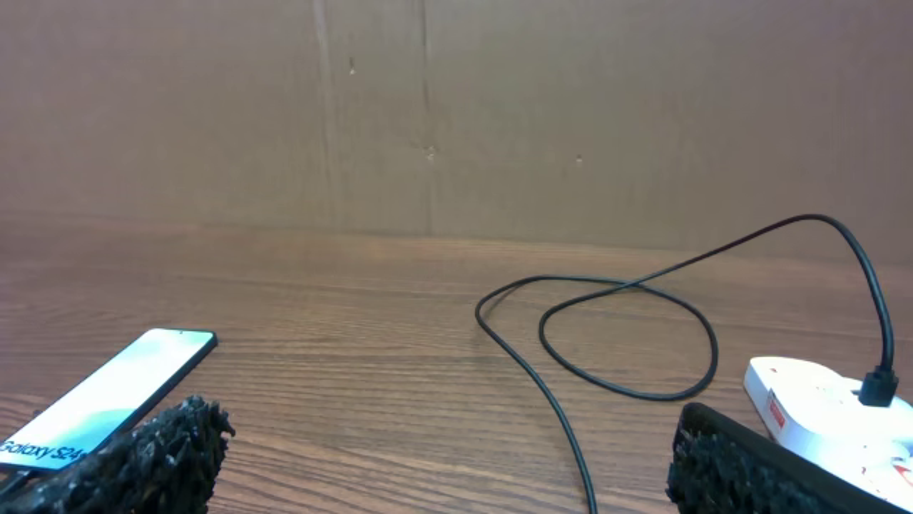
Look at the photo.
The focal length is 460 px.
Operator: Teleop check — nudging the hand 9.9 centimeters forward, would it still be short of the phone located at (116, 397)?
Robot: yes
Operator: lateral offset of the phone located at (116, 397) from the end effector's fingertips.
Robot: left: 26.6 centimeters
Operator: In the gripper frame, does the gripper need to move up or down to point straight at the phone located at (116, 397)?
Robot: down
